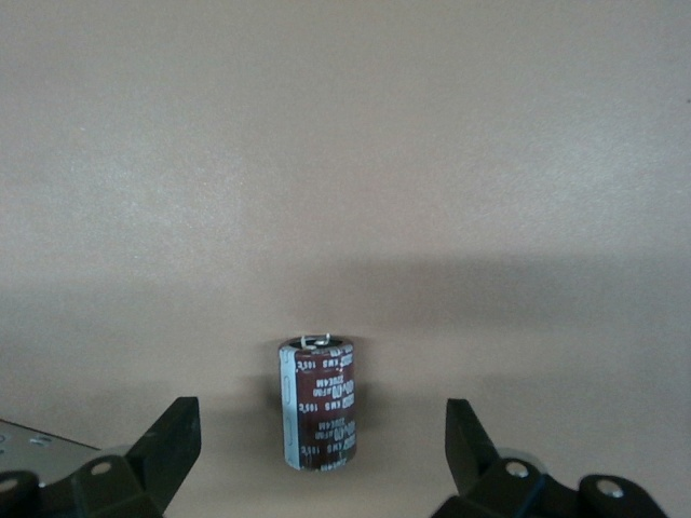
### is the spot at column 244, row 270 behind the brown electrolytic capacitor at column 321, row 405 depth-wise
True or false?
true

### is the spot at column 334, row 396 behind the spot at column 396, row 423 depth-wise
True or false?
false

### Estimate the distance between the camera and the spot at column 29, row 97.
approx. 0.176 m

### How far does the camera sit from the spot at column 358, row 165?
approx. 0.181 m

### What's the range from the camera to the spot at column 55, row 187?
approx. 0.179 m

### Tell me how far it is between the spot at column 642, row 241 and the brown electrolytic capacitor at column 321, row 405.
approx. 0.157 m

